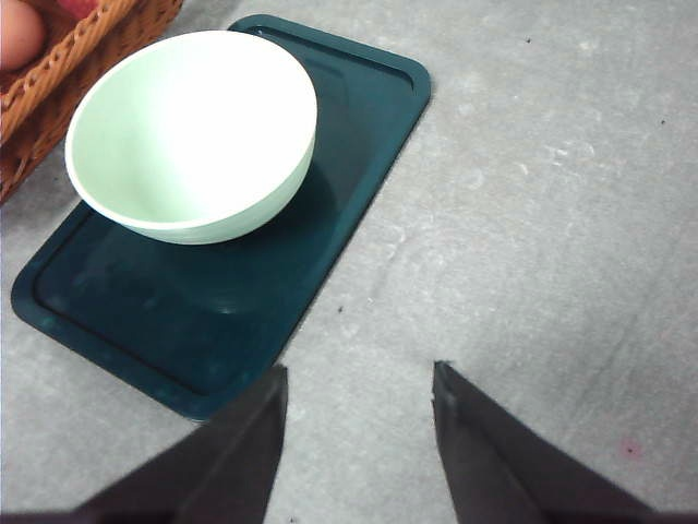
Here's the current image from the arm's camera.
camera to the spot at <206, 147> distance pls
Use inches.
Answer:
12
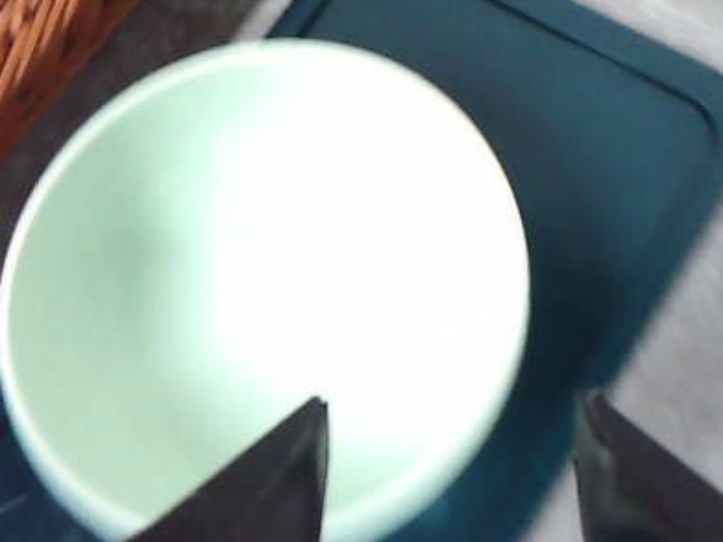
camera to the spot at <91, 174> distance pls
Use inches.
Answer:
9
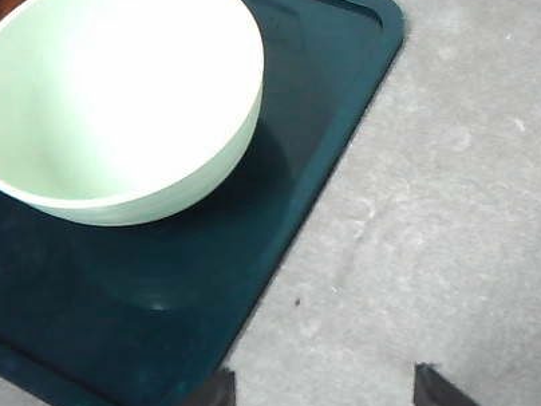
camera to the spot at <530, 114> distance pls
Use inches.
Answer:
12
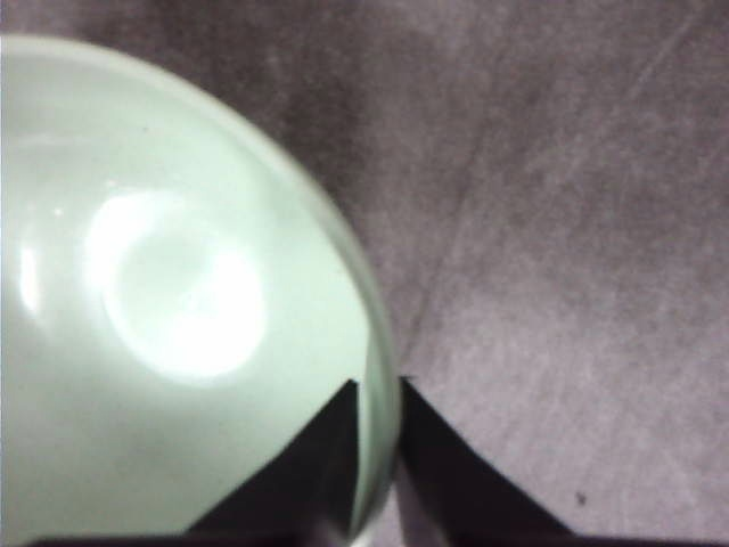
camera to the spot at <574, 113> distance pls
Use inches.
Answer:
5
